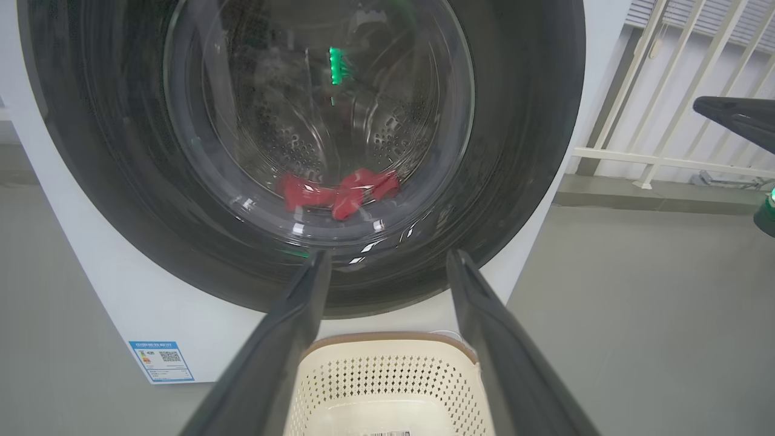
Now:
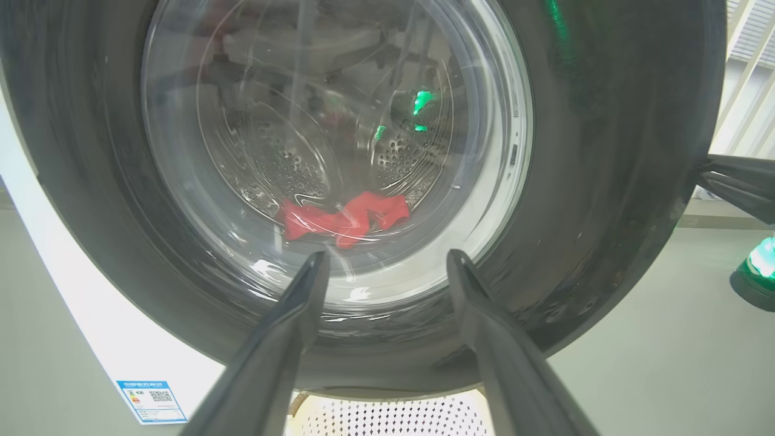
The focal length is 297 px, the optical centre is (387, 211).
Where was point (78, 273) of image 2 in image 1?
[92, 241]
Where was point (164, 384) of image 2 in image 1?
[174, 344]
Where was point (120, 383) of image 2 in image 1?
[132, 343]
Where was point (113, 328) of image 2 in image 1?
[126, 293]
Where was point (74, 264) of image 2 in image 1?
[88, 232]
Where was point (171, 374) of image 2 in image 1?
[180, 334]
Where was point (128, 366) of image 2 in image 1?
[140, 328]
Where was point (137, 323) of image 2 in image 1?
[148, 288]
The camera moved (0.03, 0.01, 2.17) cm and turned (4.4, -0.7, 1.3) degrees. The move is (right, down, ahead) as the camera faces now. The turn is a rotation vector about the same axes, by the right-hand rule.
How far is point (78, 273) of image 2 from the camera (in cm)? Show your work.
Match in image 1: (92, 241)
Lens distortion: too large to triangulate
Estimated depth: about 29.5 cm
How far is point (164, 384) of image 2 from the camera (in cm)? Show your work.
Match in image 1: (174, 344)
Lens distortion: too large to triangulate
Estimated depth: about 38.3 cm
